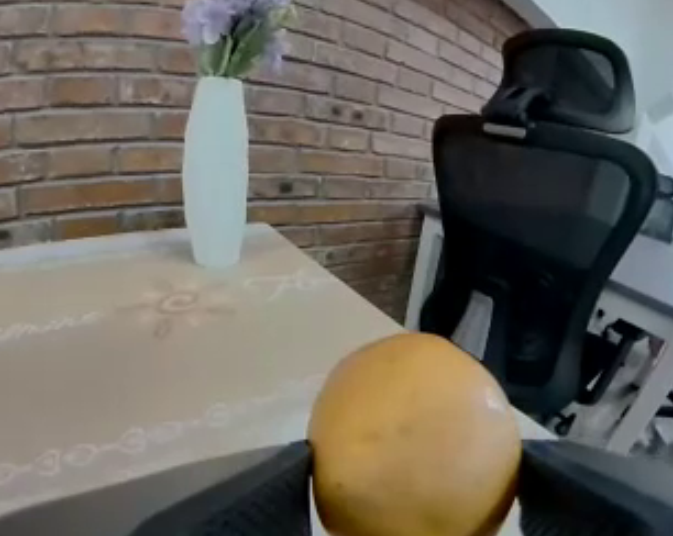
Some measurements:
Q1. Could you estimate how far the spot at pixel <348, 504> is from the camera?
a) 0.11m
b) 0.07m
A1. b

Q2. From the camera, how far is the spot at pixel <608, 148>?
a) 0.72m
b) 0.39m
A2. b

Q3. How much distance separates the camera from the spot at pixel <326, 150>?
a) 0.78m
b) 0.44m
c) 0.25m
A3. a

